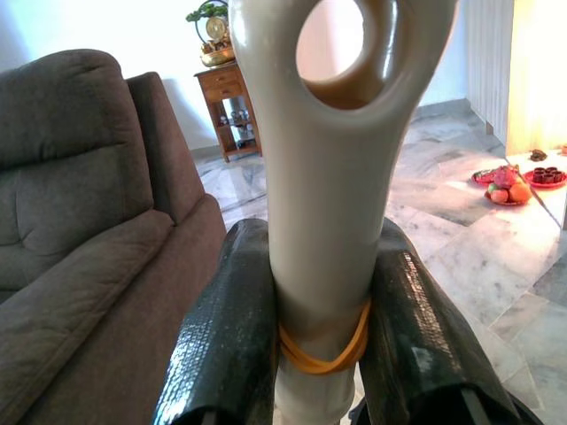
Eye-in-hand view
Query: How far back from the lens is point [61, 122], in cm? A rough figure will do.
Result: It's about 81 centimeters away.
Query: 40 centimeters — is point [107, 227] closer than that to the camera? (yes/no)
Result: No
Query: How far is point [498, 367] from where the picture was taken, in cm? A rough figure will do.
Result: Depth: 88 centimeters.
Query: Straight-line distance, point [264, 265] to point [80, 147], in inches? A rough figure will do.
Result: About 36 inches, straight-line.
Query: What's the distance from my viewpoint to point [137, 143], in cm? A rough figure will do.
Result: 87 centimeters or so.
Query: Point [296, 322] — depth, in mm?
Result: Somewhere near 68 millimeters.
